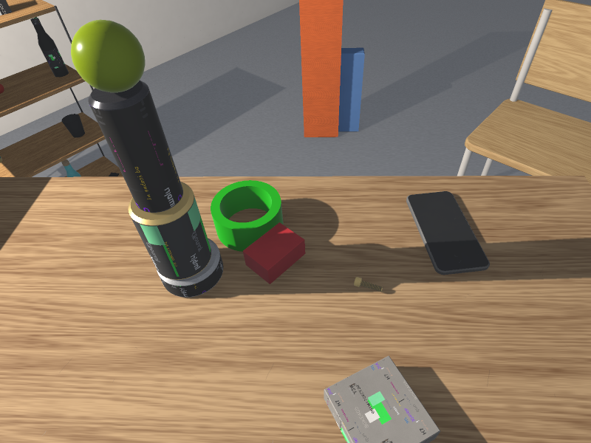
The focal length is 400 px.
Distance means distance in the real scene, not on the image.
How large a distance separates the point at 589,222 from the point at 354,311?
0.385 meters

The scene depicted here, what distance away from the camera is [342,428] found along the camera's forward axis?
40.3 centimetres

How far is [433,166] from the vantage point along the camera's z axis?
2134 millimetres

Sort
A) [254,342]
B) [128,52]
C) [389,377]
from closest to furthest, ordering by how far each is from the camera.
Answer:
[128,52]
[389,377]
[254,342]

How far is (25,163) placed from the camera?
181.6 cm

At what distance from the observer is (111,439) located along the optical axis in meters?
0.420

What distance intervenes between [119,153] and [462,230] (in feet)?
1.515

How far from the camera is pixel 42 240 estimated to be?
619 mm

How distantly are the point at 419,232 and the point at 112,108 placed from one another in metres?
0.433

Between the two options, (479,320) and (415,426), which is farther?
(479,320)

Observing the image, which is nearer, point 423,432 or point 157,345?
point 423,432

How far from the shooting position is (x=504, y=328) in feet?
1.589

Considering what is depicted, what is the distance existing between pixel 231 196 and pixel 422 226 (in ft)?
0.949

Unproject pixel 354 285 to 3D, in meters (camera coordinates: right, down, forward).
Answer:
(0.078, 0.084, 0.530)

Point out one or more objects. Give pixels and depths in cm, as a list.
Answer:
- box (274,252): 53.9 cm
- phone (446,233): 58.0 cm
- bolt (366,284): 52.6 cm

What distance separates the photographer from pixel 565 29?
1437 mm

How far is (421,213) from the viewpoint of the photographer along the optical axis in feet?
1.998

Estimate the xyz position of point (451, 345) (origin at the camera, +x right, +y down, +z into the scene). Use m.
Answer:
(0.184, 0.146, 0.473)
